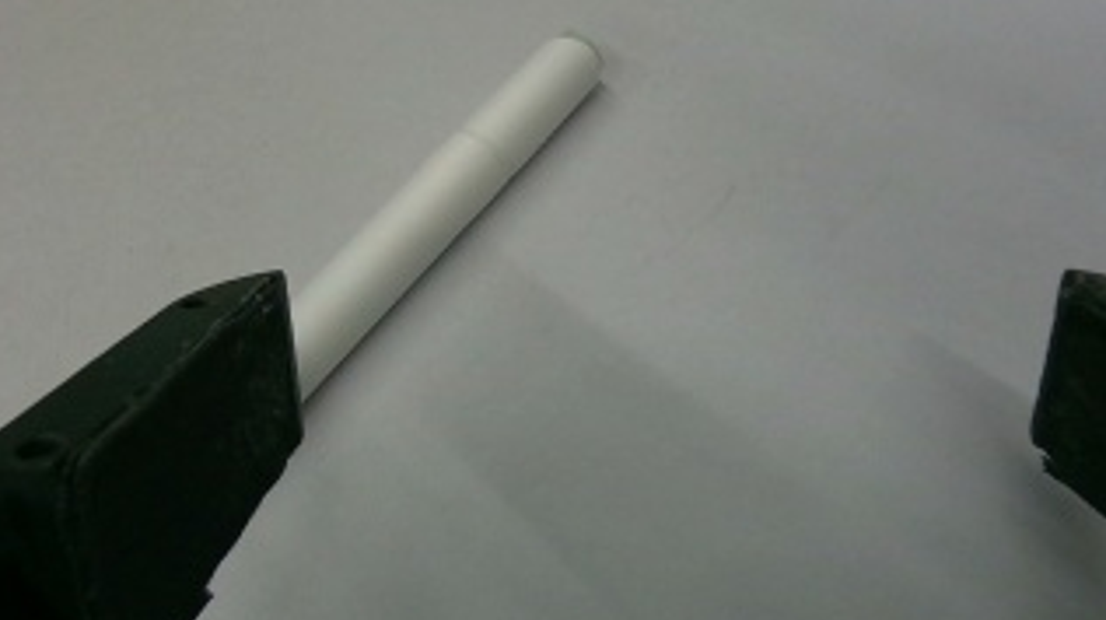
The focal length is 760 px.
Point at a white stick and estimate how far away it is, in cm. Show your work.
Location: (453, 187)
Edges: (408, 187), (457, 232)
Apparent size = sqrt((457 - 408)^2 + (232 - 187)^2) = 67 px
Actual size ≈ 1.2 cm
Depth = focal length * actual size / apparent size = 760 * 1.2 / 67 = 13.6 cm
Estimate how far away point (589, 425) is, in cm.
11.7
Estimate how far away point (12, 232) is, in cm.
15.6
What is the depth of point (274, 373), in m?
0.08
